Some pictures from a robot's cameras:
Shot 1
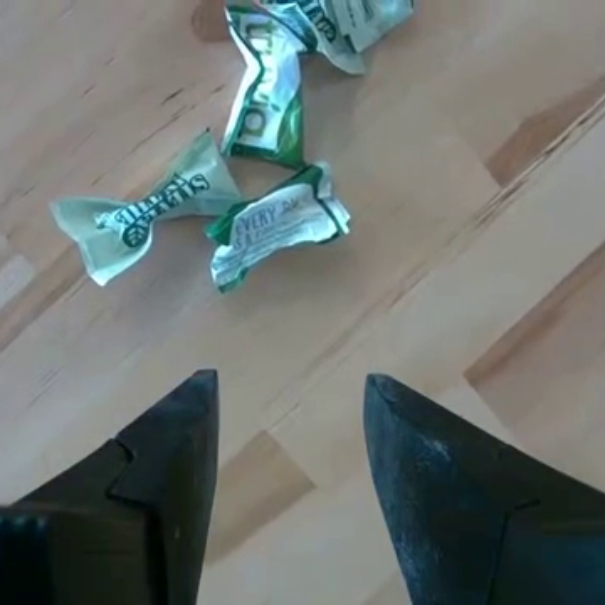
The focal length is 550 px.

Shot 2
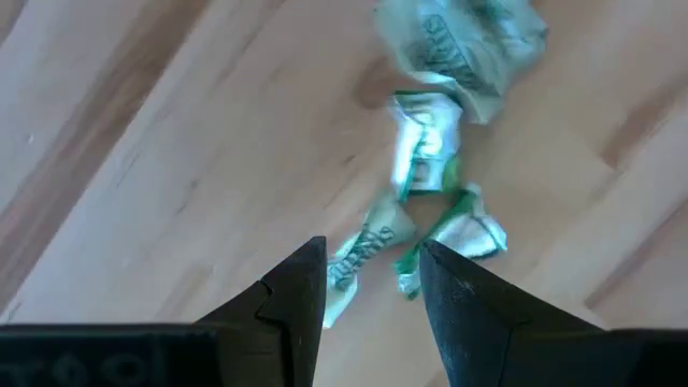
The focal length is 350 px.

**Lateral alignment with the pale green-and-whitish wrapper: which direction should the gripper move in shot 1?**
left

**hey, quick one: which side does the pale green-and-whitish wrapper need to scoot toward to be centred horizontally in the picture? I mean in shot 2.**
left

